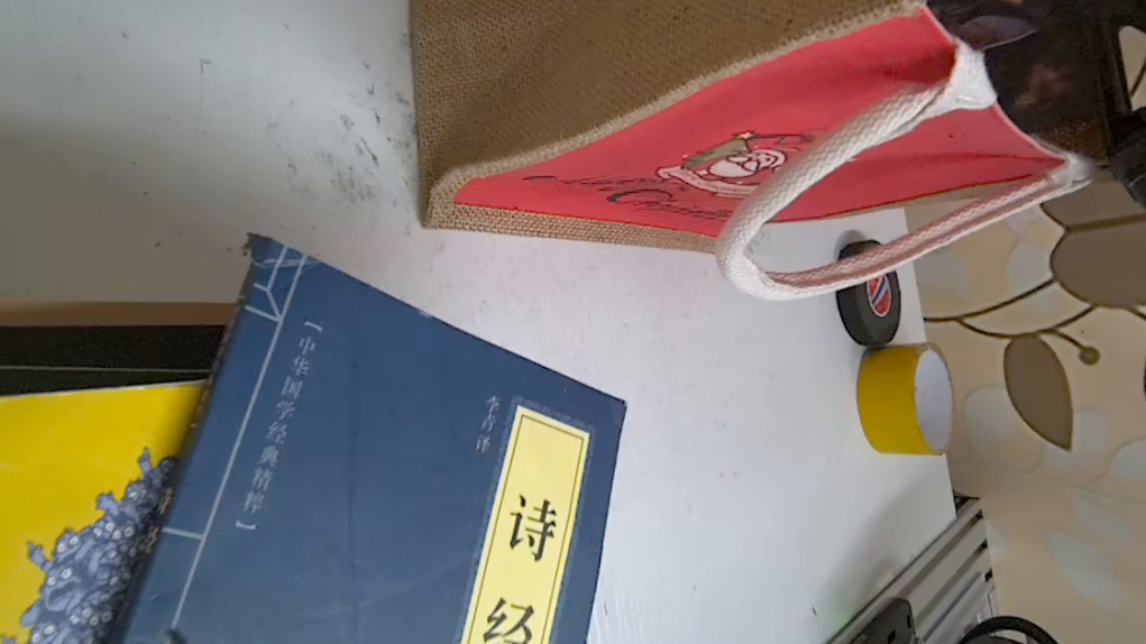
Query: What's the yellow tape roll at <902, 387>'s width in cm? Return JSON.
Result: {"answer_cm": 8.7}
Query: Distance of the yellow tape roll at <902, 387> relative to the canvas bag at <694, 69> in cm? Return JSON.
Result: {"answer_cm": 44.8}
